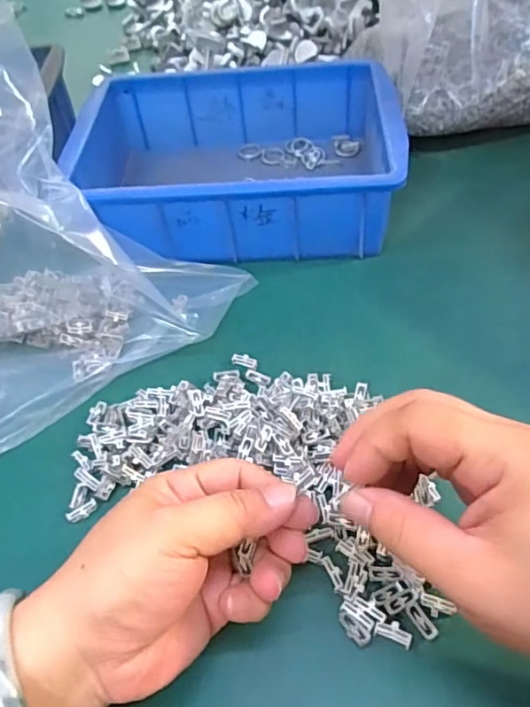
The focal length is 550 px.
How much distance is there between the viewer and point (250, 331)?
14.70 inches

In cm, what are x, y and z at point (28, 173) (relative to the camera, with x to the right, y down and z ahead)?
(-12.9, -9.8, 30.2)

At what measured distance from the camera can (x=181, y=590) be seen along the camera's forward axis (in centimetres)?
20.7

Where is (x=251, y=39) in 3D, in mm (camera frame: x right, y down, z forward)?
(-14, -326, 575)

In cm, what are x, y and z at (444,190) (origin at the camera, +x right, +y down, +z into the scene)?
(14.8, -13.5, 45.7)

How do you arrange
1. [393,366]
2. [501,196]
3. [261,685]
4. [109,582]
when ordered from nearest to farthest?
[109,582], [261,685], [393,366], [501,196]

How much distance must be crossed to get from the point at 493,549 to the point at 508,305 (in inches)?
9.06

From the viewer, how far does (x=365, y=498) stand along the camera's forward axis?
8.46 inches

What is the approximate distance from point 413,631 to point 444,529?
0.282 feet

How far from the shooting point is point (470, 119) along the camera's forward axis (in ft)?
1.52

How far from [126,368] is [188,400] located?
58 millimetres

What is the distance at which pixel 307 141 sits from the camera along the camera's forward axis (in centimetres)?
50.0

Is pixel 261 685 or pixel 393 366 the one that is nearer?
pixel 261 685

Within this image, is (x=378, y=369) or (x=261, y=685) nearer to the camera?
(x=261, y=685)

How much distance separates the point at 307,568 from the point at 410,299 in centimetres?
20.1

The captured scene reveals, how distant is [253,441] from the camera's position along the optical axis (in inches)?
12.03

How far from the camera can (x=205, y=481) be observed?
0.805ft

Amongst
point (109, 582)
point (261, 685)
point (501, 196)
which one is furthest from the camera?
point (501, 196)

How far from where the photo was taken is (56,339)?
0.38 meters

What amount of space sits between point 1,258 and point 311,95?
0.29 m

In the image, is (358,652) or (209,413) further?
(209,413)

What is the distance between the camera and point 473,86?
1.481 ft

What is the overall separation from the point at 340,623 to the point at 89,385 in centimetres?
20.7
